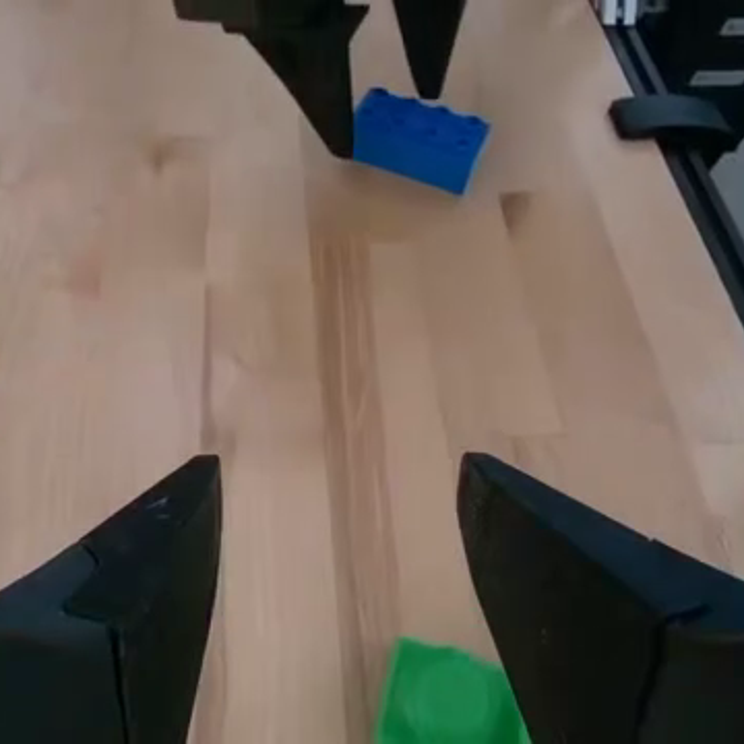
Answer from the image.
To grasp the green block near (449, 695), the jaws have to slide right.
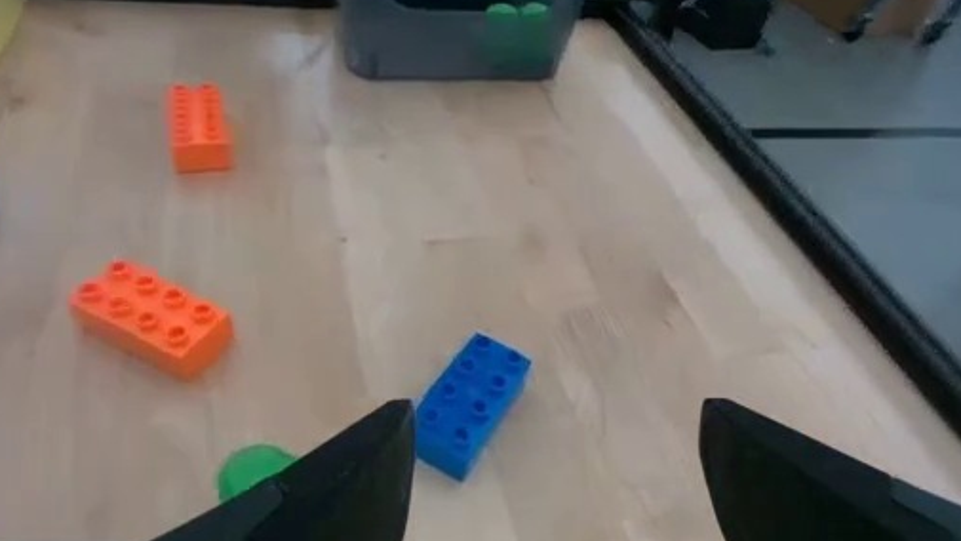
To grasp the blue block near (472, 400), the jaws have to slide left.
